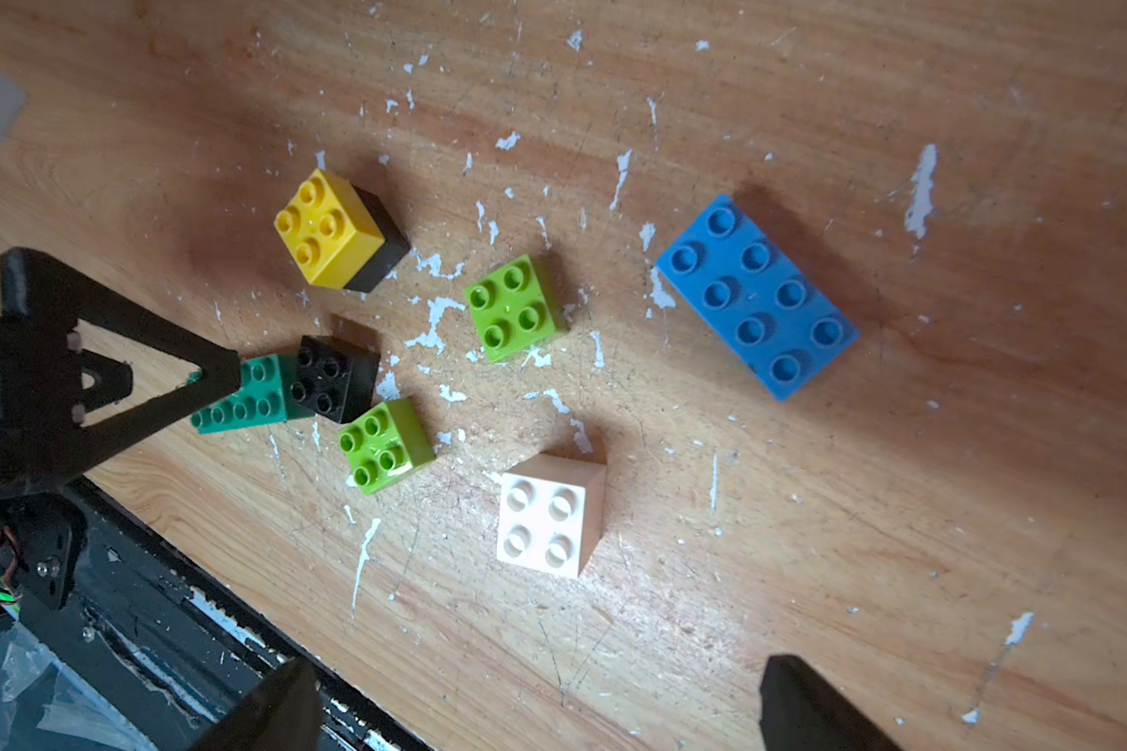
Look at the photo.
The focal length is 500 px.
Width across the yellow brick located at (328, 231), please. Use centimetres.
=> 4 centimetres
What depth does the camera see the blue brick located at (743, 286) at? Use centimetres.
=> 17 centimetres
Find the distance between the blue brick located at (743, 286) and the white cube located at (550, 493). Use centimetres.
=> 9 centimetres
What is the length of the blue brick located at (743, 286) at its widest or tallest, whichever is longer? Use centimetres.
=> 6 centimetres
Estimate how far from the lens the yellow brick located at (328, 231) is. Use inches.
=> 8 inches
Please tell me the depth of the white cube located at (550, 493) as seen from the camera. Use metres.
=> 0.18 metres
